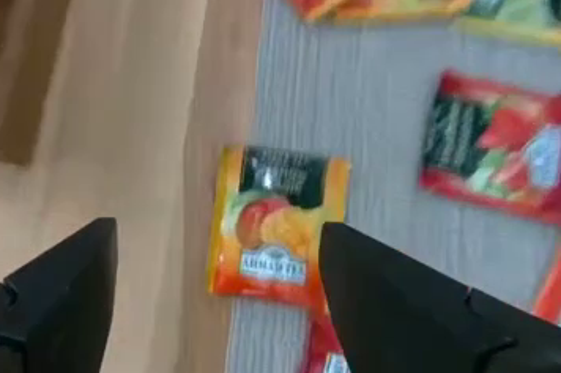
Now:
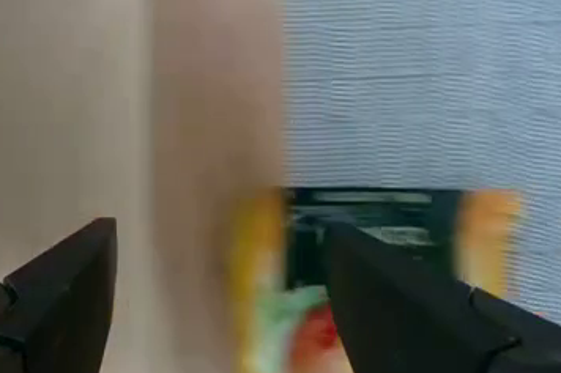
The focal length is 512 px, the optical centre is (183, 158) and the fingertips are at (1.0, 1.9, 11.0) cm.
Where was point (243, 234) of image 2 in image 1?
[223, 161]
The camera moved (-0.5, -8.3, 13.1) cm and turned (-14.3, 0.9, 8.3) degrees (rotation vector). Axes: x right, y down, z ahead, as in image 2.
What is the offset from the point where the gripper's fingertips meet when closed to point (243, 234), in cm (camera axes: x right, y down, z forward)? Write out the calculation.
Match in image 1: (223, 161)
Lens distortion: small
With the camera's turn undone = (223, 161) rotated by (14.3, -0.9, -8.3) degrees = (207, 26)
Disparity in y = 26 − 234 = -208 px
Pixels from centre = 26 − 158 = -132 px
Depth = (focal length × move down − pixels from centre × move ahead) ÷ disparity = (512 × (-8.3) − (-132) × 13.1) ÷ (-208) = (-4249.6 − (-1729.2)) ÷ (-208) = -2520.4 ÷ (-208) = 12.1 cm
Right of the camera = (x − centre x) × depth ÷ focal length = (243 − 183) × 12.1 ÷ 512 = 1.4 cm
Down from the camera = (y − centre y) × depth ÷ focal length = (234 − 158) × 12.1 ÷ 512 = 1.8 cm
From the fingertips = (right, down, depth) − fingertips = (1.4, 1.8, 12.1) − (1.0, 1.9, 11.0) = (0.4, -0.1, 1.1) cm
Between the fingers? maybe
